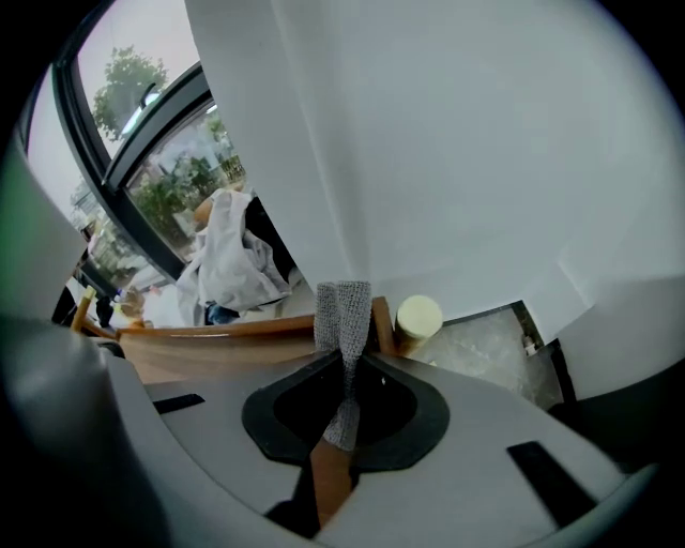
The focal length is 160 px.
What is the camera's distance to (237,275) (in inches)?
11.64

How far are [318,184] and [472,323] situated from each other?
2.868 feet

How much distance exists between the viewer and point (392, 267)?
353 mm

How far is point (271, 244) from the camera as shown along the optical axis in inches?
15.31

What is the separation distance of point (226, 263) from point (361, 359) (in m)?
0.335

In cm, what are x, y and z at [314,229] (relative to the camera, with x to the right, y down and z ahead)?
(-5.7, -6.7, 25.2)

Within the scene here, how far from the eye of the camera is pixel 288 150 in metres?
0.160

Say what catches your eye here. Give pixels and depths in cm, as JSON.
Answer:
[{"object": "cream round knob", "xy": [420, 318], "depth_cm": 7.7}, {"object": "cloth", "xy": [343, 310], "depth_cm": 10.2}]

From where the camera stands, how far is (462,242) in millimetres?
308

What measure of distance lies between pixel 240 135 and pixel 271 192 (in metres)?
0.082

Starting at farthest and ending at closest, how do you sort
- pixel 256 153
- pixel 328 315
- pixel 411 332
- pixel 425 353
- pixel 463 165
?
pixel 425 353 → pixel 463 165 → pixel 256 153 → pixel 328 315 → pixel 411 332

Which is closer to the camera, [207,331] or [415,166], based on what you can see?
[207,331]

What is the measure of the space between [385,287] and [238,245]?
35.4 centimetres

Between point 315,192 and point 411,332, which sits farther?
point 315,192

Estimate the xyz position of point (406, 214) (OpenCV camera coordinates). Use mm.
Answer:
(94, -94, 252)

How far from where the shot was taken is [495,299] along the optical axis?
556mm

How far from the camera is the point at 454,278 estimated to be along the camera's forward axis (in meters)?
0.410

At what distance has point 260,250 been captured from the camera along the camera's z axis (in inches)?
13.53
